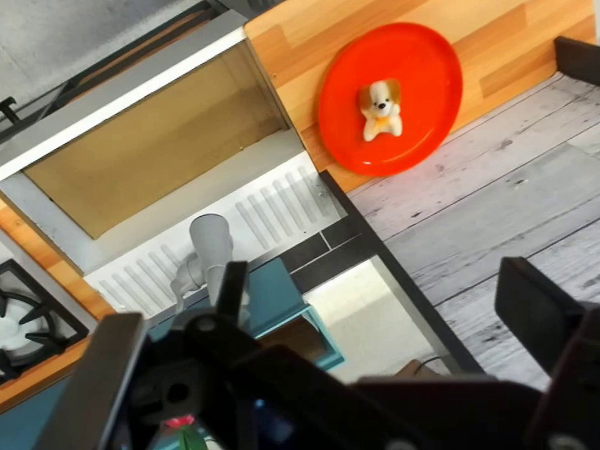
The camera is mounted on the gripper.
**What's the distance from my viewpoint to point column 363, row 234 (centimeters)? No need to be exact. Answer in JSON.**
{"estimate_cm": 47}

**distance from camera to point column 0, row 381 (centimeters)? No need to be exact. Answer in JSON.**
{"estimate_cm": 58}

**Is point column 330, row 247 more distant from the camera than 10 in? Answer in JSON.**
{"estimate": true}

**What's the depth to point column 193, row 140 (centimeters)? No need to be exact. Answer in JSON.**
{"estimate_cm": 62}

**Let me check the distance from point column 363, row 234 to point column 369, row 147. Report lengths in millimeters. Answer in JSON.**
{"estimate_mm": 145}

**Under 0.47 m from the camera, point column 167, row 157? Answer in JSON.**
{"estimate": false}

